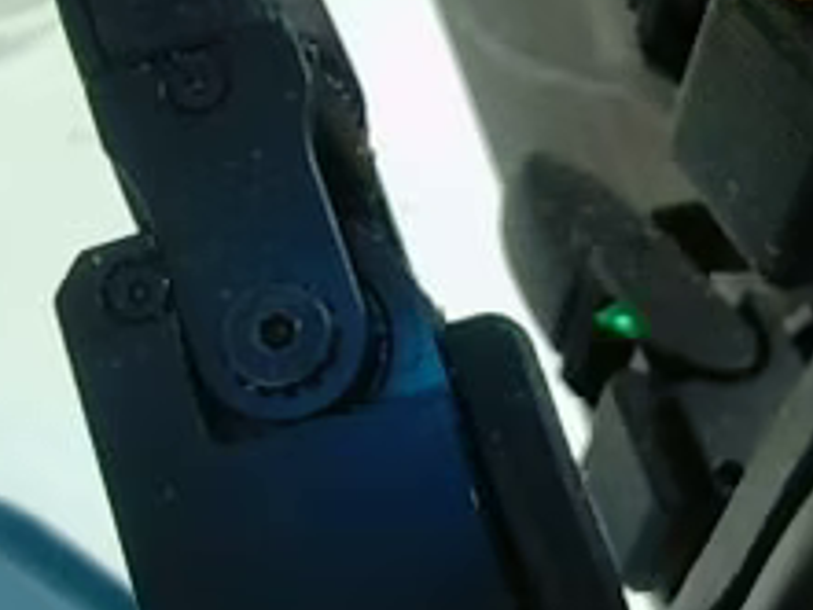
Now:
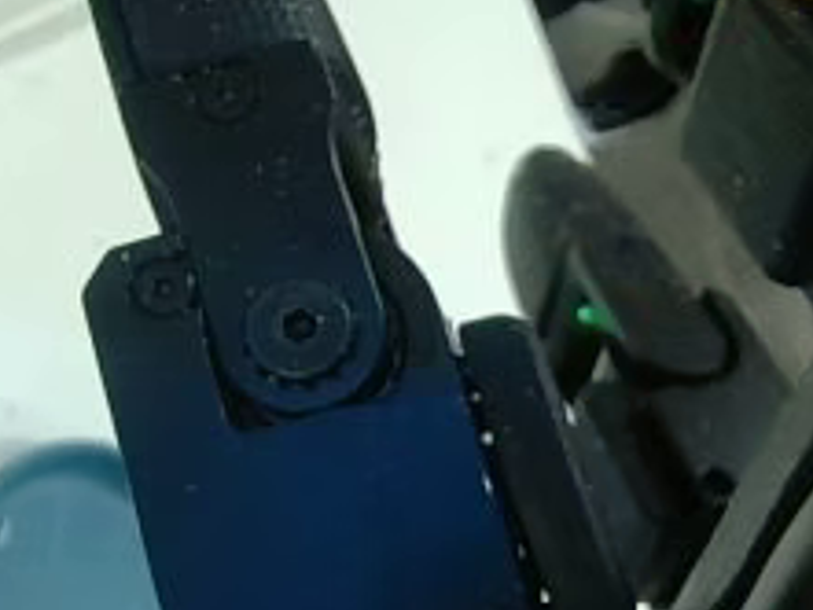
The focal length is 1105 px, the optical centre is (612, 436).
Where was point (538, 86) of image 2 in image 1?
[467, 142]
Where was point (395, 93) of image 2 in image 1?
hidden
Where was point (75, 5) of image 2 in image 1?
out of view
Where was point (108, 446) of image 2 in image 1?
out of view
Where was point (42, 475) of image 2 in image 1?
out of view
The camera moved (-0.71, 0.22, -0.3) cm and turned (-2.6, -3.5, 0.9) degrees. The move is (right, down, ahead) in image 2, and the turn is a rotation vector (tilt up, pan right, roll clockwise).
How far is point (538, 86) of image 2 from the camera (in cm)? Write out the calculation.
Same point in image 1: (467, 142)
Lens distortion: small
Corrected for the turn = (467, 142) rotated by (2.6, 3.5, -0.9) degrees = (529, 91)
Parallax in x = 529 - 538 = -9 px, too small to triangulate
Depth ~ 55.4 cm
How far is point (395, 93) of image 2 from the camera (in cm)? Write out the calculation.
Same point in image 1: hidden, so can't triangulate
Depth ~ 44.6 cm
